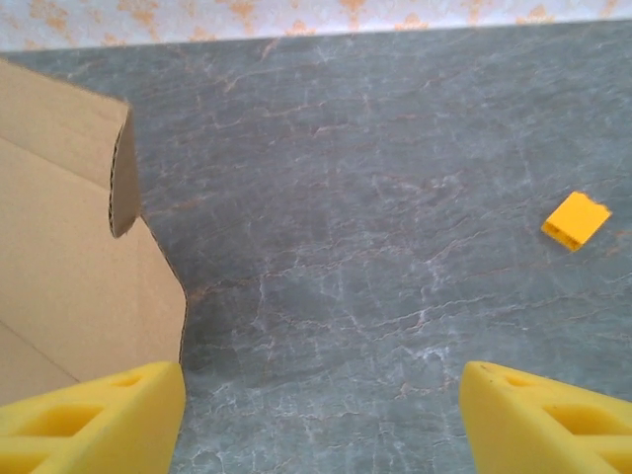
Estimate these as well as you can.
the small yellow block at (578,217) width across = 1.6 in.
